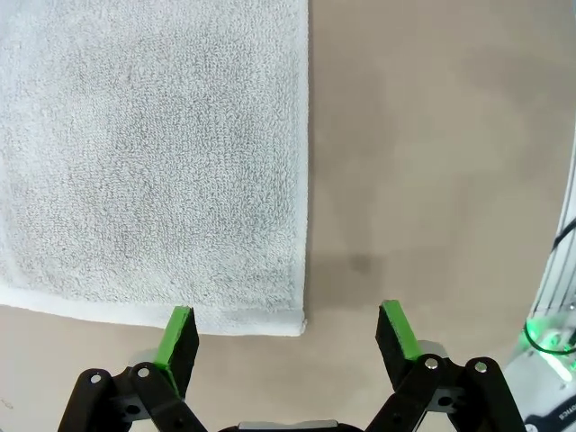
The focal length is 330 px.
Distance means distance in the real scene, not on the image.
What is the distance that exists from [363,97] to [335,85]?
0.042 feet

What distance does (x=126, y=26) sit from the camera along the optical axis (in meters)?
0.117

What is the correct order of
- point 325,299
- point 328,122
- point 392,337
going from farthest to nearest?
point 325,299
point 328,122
point 392,337

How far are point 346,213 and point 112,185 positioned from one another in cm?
11.3

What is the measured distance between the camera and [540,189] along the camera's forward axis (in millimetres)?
142

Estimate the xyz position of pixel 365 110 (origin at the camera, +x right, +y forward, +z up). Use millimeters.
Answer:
(33, 132, 48)

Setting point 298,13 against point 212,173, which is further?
point 212,173

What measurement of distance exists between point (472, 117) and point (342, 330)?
129mm

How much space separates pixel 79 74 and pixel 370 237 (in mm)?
162

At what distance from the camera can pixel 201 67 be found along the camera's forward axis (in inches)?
4.93

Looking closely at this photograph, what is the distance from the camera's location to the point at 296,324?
6.68 inches

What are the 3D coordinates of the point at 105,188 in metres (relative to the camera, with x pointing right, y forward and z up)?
(-0.090, 0.144, 0.017)

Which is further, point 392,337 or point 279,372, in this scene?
point 279,372

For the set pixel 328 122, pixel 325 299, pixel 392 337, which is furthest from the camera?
pixel 325 299

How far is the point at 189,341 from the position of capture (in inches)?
4.82

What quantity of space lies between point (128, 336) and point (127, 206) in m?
0.085

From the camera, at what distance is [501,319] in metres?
0.172

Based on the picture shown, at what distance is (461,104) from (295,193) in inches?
3.48

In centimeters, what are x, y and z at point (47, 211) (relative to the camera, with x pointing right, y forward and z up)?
(-13.4, 14.7, 0.6)

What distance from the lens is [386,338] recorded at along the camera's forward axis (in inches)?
4.75

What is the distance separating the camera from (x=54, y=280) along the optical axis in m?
0.163

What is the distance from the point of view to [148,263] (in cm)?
15.7

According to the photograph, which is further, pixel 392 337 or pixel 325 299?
pixel 325 299
